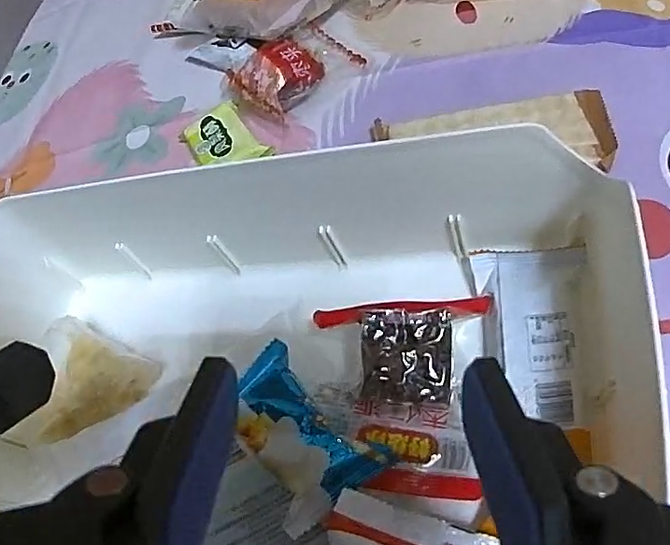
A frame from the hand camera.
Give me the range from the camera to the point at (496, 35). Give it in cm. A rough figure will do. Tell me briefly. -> 33 centimetres or so.
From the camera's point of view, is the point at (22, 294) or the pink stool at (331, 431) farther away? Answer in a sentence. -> I can't spot any pink stool.
